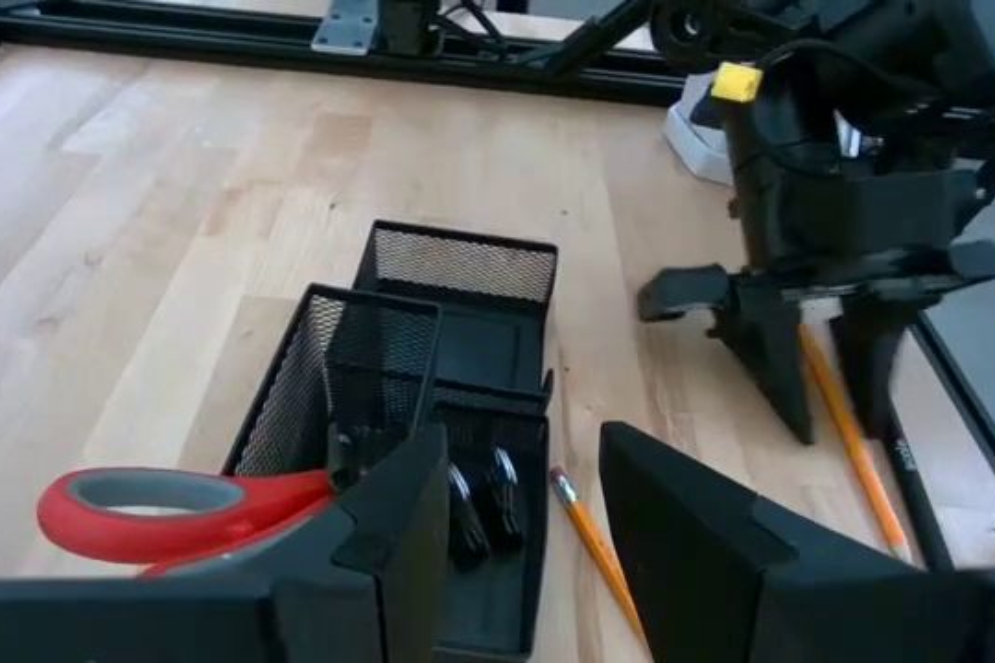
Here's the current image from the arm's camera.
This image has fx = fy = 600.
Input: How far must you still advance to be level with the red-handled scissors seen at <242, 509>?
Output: About 2.8 centimetres
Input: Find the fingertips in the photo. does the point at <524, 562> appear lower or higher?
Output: Lower
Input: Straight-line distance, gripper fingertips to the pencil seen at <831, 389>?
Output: About 30.2 centimetres
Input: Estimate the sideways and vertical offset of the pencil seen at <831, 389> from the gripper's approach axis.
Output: 19.8 centimetres to the right, then 8.8 centimetres down
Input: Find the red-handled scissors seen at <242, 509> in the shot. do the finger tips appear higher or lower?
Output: Higher
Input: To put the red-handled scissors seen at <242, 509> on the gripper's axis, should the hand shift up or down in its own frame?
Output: Down
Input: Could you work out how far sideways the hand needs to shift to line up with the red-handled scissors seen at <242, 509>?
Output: 6.6 centimetres to the left
